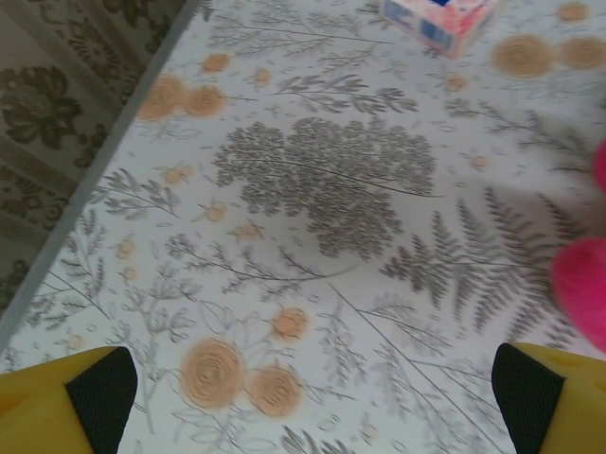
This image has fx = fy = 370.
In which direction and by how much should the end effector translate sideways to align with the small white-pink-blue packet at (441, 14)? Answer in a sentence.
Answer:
The sideways correction needed to align the end effector with the small white-pink-blue packet at (441, 14) is 9.2cm to the right.
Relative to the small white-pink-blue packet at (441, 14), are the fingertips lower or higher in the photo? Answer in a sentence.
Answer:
In the photo, the fingertips appear lower than the small white-pink-blue packet at (441, 14).
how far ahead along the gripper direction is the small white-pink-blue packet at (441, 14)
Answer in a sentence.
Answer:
Moving straight along its axis, the tool tip reaches the level of the small white-pink-blue packet at (441, 14) after 22.6cm.
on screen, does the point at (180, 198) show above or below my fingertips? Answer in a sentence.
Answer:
In the picture, the point at (180, 198) is above the fingertips.
